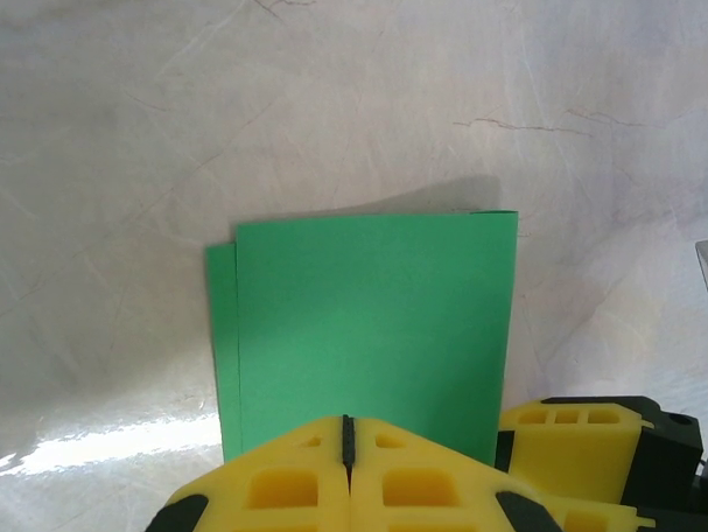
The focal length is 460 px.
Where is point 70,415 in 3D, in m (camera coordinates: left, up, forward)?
(0.059, -0.031, 0.093)

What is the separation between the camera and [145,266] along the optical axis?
0.310 ft

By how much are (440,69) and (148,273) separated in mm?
92

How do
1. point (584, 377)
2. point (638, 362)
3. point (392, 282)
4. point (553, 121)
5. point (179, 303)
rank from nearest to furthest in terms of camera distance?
1. point (179, 303)
2. point (392, 282)
3. point (553, 121)
4. point (584, 377)
5. point (638, 362)

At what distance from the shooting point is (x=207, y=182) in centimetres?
9.8

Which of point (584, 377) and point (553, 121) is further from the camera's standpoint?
point (584, 377)

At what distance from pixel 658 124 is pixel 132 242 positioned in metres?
0.214

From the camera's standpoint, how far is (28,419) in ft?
0.290

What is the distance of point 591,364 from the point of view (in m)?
0.218

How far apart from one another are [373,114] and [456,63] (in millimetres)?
32

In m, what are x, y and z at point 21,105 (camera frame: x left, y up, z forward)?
(0.057, 0.028, 0.077)

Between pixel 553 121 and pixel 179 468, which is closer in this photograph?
pixel 179 468

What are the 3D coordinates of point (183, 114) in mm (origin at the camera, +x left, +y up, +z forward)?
(34, 31, 92)

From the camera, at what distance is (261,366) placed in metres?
0.114

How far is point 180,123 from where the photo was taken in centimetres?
9.2

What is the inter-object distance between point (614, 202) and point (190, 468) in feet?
0.614

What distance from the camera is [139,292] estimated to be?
0.095 meters

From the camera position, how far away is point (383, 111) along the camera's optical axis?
119 millimetres

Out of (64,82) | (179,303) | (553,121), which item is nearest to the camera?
(64,82)

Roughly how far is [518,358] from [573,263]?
0.149 ft

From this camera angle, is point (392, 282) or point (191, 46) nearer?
point (191, 46)

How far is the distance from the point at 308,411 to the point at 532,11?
5.36 inches

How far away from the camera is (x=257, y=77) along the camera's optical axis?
0.099 m
